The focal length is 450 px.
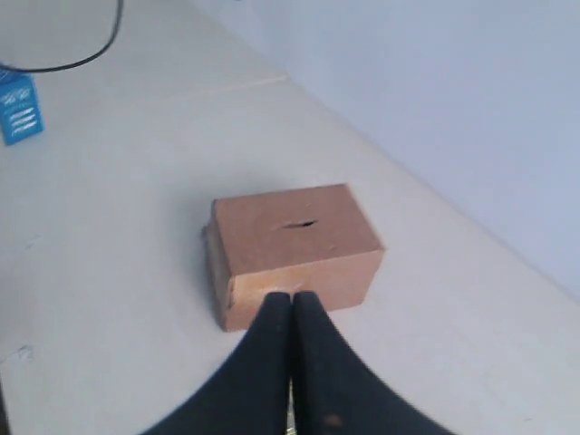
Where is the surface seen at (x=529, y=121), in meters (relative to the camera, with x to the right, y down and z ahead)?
(0.338, -0.109, 0.632)

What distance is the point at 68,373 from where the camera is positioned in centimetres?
49.9

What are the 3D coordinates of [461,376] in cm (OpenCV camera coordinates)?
(21.1, 21.6, 55.1)

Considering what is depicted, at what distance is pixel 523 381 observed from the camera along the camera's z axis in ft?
1.819

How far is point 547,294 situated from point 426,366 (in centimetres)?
24.9

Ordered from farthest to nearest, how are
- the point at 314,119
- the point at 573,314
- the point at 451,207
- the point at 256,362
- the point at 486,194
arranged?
1. the point at 314,119
2. the point at 451,207
3. the point at 486,194
4. the point at 573,314
5. the point at 256,362

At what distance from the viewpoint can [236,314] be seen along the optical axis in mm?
537

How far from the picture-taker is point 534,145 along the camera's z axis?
63.8cm

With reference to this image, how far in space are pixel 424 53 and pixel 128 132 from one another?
1.812ft

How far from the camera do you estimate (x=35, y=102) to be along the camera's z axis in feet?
2.569

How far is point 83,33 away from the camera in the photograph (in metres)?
1.157

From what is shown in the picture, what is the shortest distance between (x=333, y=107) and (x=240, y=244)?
54.9cm

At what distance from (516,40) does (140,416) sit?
2.152 ft

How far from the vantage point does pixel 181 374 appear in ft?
1.681

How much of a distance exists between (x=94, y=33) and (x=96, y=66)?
18.9 centimetres

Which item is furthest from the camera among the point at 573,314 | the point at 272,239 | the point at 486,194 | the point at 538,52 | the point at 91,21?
the point at 91,21

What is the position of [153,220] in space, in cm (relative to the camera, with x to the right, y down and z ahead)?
(-20.8, 3.2, 68.9)

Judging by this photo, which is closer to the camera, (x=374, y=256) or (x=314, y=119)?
(x=374, y=256)

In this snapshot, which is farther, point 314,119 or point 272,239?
point 314,119

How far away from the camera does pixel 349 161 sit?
866 mm

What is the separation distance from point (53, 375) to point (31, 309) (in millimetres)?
101

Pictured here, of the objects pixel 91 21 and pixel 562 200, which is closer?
pixel 562 200

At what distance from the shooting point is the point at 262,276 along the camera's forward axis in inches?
19.95
